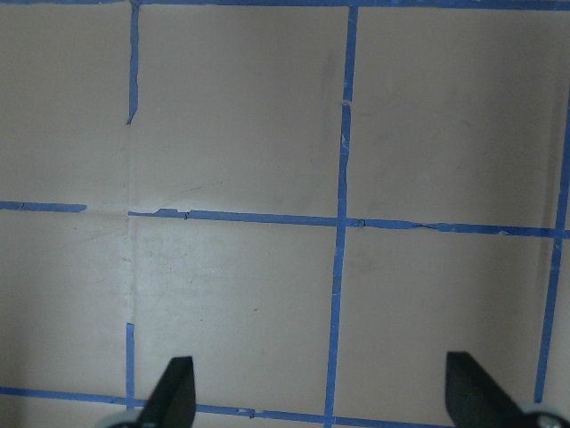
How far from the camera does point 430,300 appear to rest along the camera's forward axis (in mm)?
473

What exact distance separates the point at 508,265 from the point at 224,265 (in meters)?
0.322

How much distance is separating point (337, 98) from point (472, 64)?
0.147m

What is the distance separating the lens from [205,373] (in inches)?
19.82

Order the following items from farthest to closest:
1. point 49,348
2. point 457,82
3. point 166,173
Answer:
point 49,348 → point 166,173 → point 457,82

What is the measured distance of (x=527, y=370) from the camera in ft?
1.551

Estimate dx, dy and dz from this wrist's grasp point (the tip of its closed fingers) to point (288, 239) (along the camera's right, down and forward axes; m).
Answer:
(-0.010, -0.028, 0.318)

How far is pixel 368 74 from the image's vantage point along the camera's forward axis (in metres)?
0.451

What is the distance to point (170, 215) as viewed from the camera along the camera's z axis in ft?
1.593

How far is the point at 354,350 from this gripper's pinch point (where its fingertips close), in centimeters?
34.8

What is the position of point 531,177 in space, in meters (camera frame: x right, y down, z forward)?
(0.266, -0.039, 0.450)

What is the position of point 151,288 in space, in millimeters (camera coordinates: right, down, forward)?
(-162, 89, 497)

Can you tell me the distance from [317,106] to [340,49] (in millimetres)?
65

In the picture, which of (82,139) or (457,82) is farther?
(82,139)

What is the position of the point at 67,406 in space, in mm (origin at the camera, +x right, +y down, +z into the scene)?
(-279, 244, 523)

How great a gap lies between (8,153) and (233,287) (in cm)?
31.3

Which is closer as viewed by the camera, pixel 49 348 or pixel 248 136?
pixel 248 136

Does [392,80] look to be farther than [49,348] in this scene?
No

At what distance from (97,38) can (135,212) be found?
7.95 inches

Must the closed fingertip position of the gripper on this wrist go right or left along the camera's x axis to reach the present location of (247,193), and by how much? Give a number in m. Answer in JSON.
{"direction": "left", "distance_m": 0.057}

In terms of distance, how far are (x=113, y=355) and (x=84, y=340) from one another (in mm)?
41

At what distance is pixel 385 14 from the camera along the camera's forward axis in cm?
44.3

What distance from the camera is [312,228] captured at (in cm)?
47.5

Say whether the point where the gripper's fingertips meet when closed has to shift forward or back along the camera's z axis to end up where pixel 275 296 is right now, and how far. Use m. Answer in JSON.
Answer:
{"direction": "forward", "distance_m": 0.326}

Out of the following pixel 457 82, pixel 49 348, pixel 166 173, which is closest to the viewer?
pixel 457 82

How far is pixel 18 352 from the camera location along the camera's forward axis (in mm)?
520

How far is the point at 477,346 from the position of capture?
0.474 m
